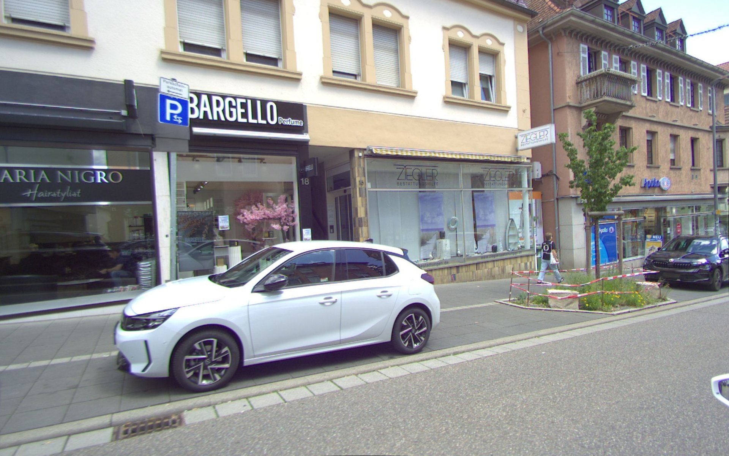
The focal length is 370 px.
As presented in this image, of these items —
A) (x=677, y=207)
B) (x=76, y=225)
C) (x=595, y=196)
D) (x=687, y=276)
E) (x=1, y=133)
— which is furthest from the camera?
(x=677, y=207)

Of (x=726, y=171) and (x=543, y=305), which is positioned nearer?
(x=543, y=305)

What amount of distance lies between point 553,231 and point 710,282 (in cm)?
521

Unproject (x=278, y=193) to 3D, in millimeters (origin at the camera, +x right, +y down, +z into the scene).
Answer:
(-2215, -884, 9294)

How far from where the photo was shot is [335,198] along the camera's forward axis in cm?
1156

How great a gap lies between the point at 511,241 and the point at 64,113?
1321 cm

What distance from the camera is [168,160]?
7658mm

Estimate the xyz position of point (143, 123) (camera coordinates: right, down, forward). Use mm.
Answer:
(-4419, -2038, 7374)

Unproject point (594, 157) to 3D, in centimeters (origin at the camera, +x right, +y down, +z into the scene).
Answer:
(529, -165, 872)

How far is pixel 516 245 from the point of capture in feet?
44.7

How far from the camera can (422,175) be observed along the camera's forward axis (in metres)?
12.4

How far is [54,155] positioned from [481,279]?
10959 mm

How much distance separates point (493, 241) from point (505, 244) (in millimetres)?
528

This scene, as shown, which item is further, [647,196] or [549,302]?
[647,196]

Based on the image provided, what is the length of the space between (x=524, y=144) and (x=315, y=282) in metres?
10.7

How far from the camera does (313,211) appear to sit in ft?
40.6

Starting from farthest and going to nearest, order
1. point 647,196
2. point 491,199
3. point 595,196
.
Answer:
1. point 647,196
2. point 491,199
3. point 595,196

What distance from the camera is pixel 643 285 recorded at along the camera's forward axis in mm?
9258

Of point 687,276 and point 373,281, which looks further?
point 687,276

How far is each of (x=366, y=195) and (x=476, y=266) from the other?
4.40m

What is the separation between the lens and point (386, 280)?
484 cm

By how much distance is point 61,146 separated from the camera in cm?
709

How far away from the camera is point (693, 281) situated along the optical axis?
11.7m
